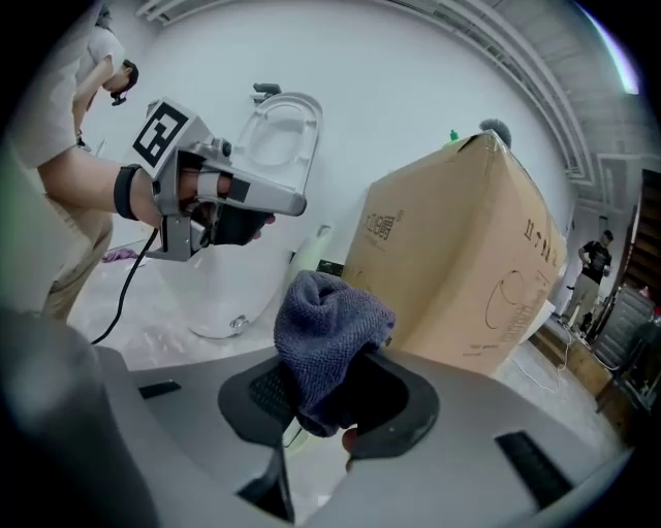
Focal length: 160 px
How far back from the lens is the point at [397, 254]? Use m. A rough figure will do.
approximately 0.38 metres
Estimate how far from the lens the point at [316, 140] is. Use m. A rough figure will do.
approximately 0.57 metres
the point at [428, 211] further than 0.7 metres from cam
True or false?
false
